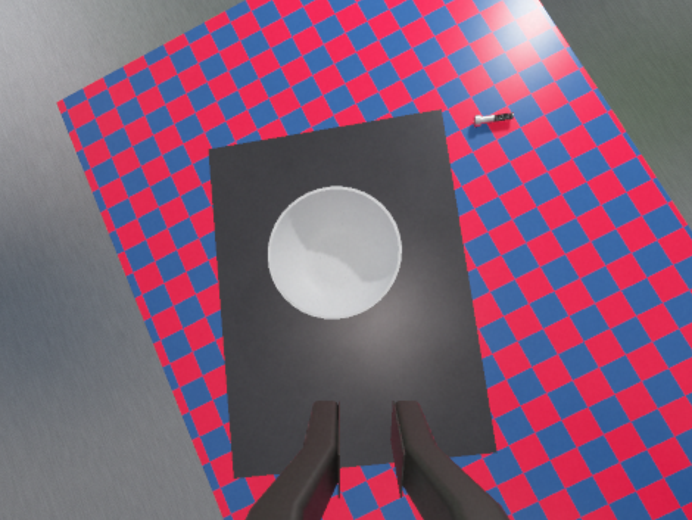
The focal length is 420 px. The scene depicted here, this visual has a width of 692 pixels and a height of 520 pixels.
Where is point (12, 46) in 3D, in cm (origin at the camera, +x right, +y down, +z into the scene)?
(-129.0, -81.7, 171.5)

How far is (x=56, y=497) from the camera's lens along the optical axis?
4.330 feet

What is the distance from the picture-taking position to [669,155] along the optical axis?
1.314 meters

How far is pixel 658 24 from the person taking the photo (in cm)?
141.0

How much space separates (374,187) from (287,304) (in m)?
0.165

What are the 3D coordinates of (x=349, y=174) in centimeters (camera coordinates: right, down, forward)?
(0.4, -9.6, 48.9)

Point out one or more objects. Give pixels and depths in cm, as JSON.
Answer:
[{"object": "bowl", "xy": [334, 252], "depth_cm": 46.7}, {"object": "bolt", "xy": [492, 118], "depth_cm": 47.2}]

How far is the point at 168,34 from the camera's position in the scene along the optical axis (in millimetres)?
1637

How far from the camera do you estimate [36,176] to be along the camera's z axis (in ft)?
5.190

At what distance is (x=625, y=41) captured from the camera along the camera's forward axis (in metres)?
1.411

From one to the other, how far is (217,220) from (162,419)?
110.5 cm

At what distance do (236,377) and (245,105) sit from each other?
324 millimetres

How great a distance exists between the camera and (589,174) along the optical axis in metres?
0.455

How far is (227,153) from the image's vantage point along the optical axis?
514 mm

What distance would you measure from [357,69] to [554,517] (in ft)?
1.742
